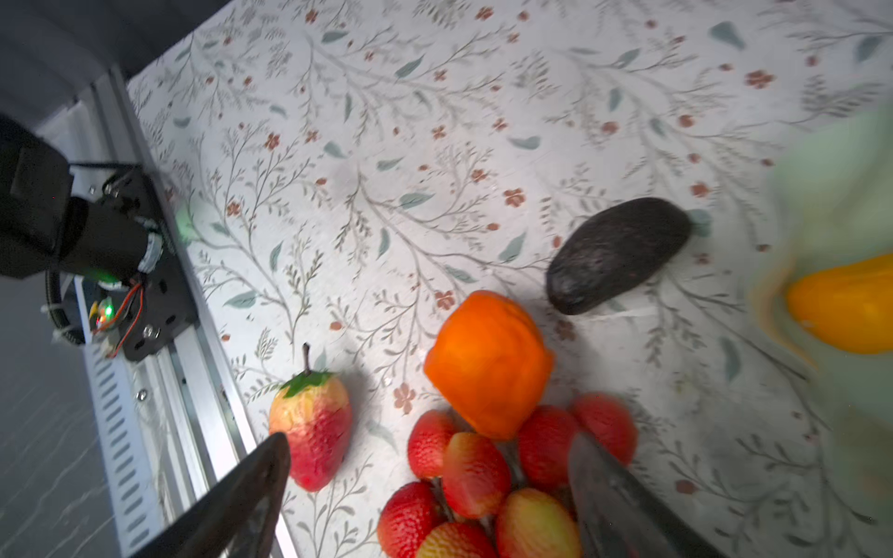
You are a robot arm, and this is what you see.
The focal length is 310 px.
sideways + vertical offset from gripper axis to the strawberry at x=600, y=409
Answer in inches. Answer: Right: 3.8 inches; down: 2.2 inches
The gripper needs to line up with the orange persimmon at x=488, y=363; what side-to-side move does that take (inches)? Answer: Right: 1.2 inches
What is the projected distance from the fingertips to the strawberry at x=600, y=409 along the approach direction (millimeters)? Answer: Approx. 61 millimeters
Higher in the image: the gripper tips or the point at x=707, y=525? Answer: The gripper tips
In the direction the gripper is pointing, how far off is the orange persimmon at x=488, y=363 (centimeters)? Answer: Approx. 6.1 centimeters
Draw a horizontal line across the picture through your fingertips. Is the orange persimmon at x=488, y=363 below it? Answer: No
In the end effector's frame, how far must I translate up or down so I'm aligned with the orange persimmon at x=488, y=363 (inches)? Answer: Down: 0.9 inches
